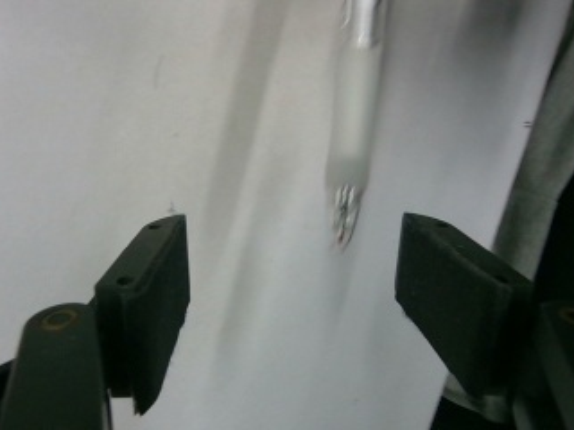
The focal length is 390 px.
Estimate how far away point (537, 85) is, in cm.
16.4
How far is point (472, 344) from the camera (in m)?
0.075
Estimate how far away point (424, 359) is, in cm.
16.7
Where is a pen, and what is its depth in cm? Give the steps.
Pixel: (352, 135)
Edge pixels: (332, 120), (373, 124)
Apparent size = √((373 - 332)² + (124 - 120)²) = 41 px
Real size ≈ 1.7 cm
Distance from the camera = focal length × real size / apparent size = 390 × 1.7 / 41 = 16.2 cm
